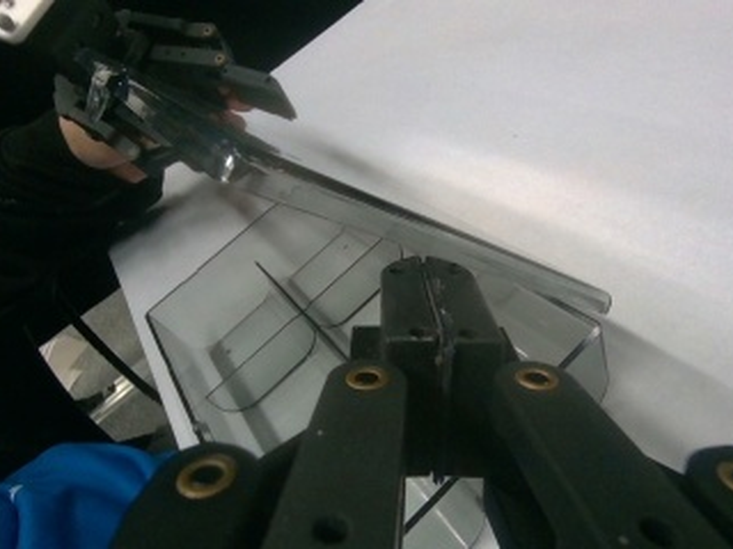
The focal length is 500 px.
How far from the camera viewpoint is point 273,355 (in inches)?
9.42

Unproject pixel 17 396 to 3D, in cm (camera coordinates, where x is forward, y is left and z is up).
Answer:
(45.0, 31.5, -11.1)

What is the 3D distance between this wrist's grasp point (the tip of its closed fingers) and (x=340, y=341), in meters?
0.139

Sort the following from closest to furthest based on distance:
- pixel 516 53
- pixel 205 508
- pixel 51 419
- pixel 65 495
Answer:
pixel 205 508
pixel 65 495
pixel 516 53
pixel 51 419

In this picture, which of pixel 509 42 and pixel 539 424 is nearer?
pixel 539 424

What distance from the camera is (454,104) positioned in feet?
1.123

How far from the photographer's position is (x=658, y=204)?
0.709 ft

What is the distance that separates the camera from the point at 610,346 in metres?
0.186

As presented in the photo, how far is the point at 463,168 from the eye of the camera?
11.52 inches

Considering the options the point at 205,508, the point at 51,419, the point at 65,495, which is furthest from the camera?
the point at 51,419

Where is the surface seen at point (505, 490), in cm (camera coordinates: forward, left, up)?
(7.1, -2.0, -3.1)

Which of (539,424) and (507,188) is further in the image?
(507,188)

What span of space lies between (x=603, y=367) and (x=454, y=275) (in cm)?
7.9

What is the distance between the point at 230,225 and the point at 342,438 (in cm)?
33.1

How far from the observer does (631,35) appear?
1.001 feet

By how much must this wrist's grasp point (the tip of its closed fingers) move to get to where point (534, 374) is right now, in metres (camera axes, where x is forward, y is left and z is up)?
(-0.039, -0.015, -0.008)

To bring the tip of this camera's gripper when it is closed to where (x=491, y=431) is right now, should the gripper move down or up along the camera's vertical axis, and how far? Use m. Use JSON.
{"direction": "down", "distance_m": 0.018}

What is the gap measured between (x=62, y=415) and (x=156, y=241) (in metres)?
0.211

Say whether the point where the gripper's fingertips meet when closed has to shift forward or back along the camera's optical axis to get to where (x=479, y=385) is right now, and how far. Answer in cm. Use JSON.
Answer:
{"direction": "back", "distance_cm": 3.2}

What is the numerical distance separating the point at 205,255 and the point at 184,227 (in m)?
0.057

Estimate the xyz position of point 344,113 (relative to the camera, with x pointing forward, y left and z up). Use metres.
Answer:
(0.408, 0.018, 0.132)

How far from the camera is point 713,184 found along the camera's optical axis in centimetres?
21.0

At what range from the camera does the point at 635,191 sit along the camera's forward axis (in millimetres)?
226

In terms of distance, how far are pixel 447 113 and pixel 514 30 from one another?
99 mm

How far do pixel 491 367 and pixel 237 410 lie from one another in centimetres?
18.9

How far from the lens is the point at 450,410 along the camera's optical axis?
0.081 meters
